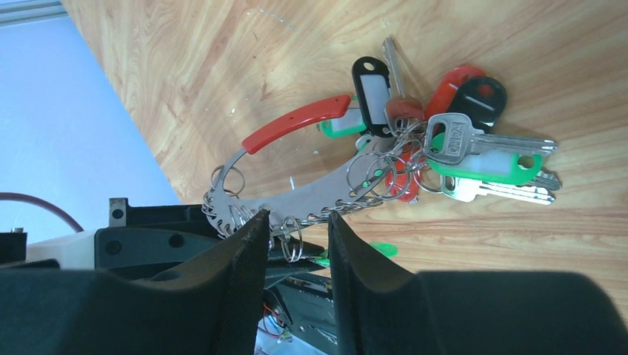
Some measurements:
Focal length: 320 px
the key at (467, 140) lateral offset relative to the gripper: right by 77 mm
the key at (467, 140) forward distance from tips along the gripper's pointing direction: 24 mm
